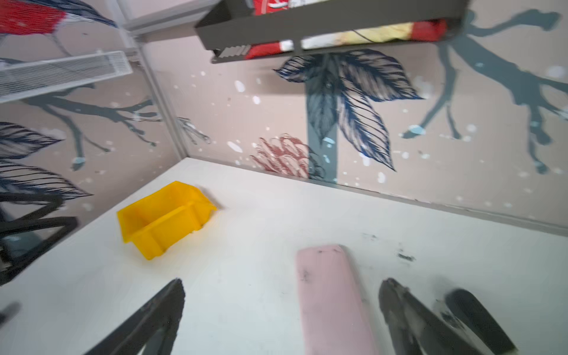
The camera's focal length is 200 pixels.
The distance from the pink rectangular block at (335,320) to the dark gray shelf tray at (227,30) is 44.2 centimetres.
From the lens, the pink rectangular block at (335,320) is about 27.6 centimetres away.
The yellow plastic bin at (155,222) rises 7.8 centimetres from the tabletop.
